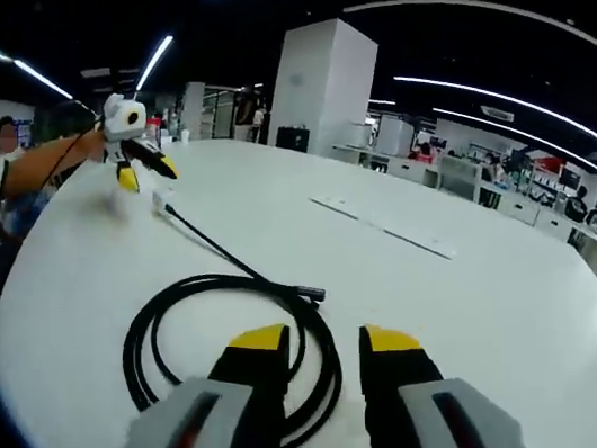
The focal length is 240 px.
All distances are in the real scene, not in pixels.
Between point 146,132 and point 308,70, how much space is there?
108.32 inches

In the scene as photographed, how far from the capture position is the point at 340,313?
19.5 cm

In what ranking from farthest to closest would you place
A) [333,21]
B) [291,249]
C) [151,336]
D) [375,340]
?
[333,21] > [291,249] > [151,336] > [375,340]

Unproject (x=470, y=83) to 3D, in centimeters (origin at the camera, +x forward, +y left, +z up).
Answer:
(312.6, -325.4, 280.0)

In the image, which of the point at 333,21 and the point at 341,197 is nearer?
the point at 341,197

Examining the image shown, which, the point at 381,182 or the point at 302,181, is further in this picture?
the point at 381,182

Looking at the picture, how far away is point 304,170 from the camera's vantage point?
824 millimetres

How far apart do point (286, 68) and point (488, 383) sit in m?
3.942

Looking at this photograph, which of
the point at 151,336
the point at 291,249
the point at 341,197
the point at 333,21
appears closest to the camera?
the point at 151,336

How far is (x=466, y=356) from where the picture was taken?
0.138 m

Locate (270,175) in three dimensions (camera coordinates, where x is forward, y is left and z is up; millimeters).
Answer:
(697, 83, 145)

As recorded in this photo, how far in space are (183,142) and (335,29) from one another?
99.85 inches

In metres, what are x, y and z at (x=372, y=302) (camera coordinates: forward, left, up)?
(0.210, -0.069, -0.075)

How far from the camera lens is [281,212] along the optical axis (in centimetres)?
41.4

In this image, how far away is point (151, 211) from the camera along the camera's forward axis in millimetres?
363

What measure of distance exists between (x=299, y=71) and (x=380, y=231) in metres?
3.408

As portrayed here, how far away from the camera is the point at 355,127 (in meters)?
2.605

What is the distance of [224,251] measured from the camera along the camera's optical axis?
0.259 m

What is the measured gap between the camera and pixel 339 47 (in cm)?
253.7

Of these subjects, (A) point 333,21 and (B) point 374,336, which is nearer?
(B) point 374,336

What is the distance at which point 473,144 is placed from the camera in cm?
418.7

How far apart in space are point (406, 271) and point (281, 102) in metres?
3.631

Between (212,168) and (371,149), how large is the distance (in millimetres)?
2226
